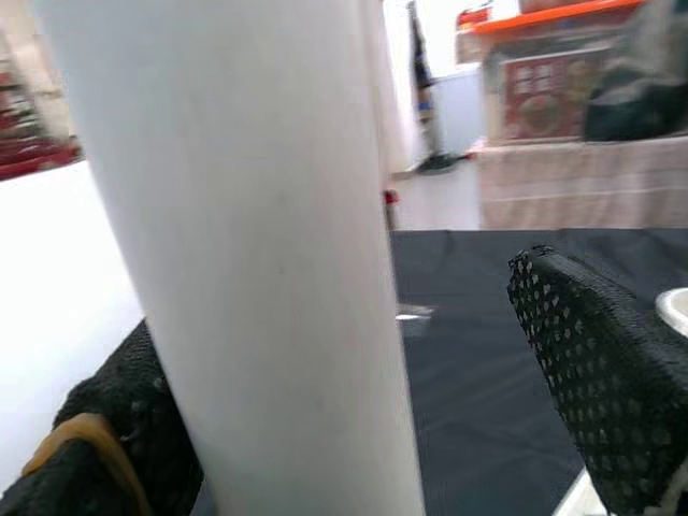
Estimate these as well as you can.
Query: Measure how much further back the point at 667,167 is relative to the point at 145,106.
Result: ~832 millimetres
Query: How far is the point at 627,462 from where the picture was taken?
Result: ~61 millimetres
Query: Estimate how far from the lens the point at 625,348 is.
Result: ~61 millimetres
Query: How far away from the viewer does the point at 404,461 sit?
Result: ~66 millimetres
Query: how far between the point at 375,413 and the point at 404,461
Result: ~12 millimetres
Query: Depth estimate for the point at 375,413, please.
Result: ~61 millimetres
Query: How far are the point at 667,167 and the point at 404,447 from each other?
Result: ~1061 millimetres
